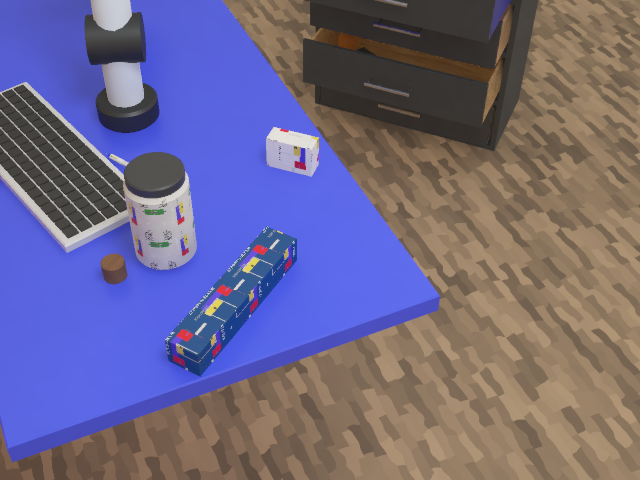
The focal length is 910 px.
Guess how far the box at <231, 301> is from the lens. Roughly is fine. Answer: ~1.0 m
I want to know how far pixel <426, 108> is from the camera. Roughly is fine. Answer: ~2.5 m
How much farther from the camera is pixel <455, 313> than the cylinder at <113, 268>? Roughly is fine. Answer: ~1.2 m
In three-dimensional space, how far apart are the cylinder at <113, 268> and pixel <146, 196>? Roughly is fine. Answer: ~0.1 m
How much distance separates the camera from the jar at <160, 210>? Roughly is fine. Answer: ~1.1 m
